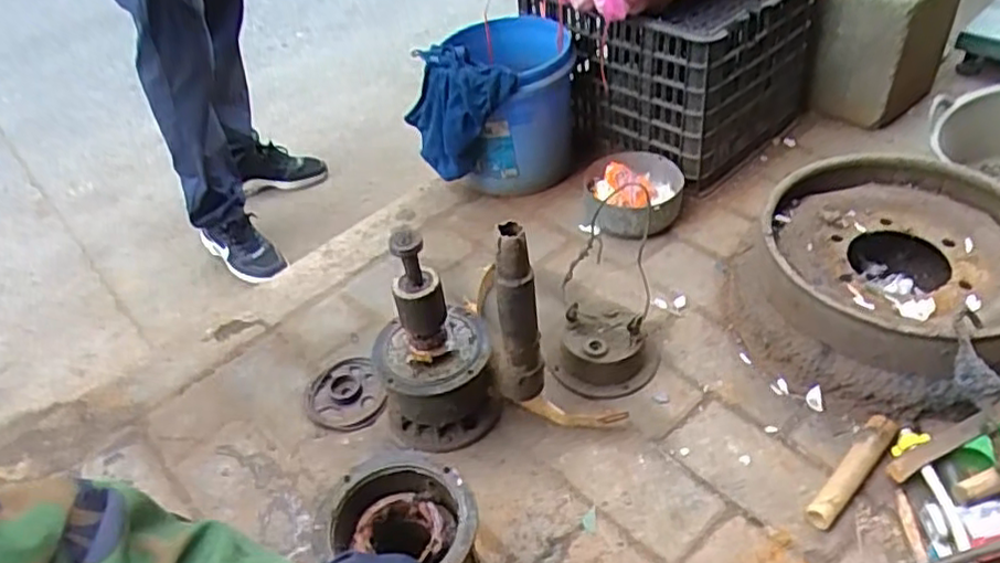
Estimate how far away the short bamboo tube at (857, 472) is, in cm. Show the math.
Opposite edges: (889, 418), (813, 526)
Physical size: about 16.6 cm
Size in the image = sqrt((889 - 813)^2 + (526 - 418)^2) = 132 px
Focal length: about 720 px
Depth = focal length * physical size / size in the image = 720 * 16.6 / 132 = 90.5 cm
